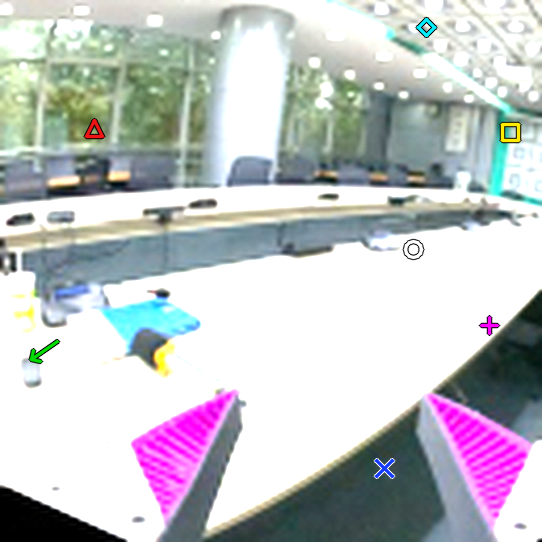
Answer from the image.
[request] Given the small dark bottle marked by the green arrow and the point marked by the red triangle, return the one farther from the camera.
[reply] the point marked by the red triangle
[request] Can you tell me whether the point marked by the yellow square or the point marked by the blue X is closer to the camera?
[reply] the point marked by the blue X
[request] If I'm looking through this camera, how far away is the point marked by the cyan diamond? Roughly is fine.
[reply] 3.7 m
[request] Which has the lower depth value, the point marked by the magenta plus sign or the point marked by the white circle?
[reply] the point marked by the magenta plus sign
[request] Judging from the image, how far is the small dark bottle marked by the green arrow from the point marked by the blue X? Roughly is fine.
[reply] 1.5 m
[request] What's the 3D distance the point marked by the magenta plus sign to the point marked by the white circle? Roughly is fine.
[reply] 0.8 m
